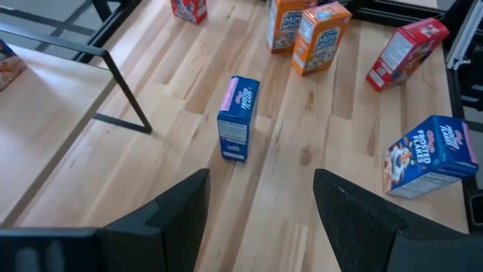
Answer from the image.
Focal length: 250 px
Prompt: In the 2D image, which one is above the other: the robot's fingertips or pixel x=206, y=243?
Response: the robot's fingertips

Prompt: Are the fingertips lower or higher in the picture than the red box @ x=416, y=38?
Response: lower

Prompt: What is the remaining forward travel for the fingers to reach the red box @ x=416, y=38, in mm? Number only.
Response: 320

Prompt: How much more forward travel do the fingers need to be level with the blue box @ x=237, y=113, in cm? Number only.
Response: 20

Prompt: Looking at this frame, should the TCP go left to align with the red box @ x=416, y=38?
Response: no

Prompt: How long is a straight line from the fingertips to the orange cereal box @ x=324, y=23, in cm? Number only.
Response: 38

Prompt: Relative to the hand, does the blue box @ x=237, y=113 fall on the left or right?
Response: left

